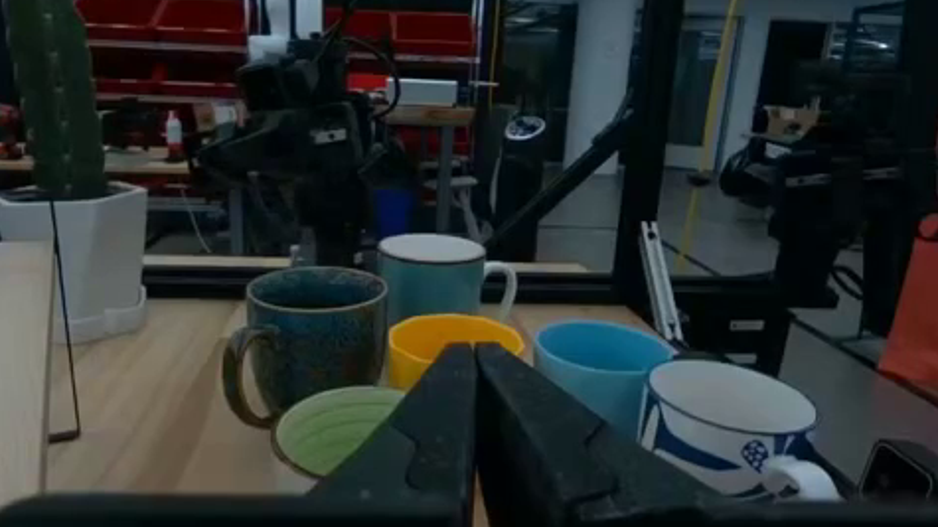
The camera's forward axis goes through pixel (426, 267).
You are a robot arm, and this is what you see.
Please determine the vector pointing from the gripper's fingertips to the white handle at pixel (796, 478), with components in centimetres along the camera axes (x forward, y right, z down). -> (17.5, 15.7, 7.6)
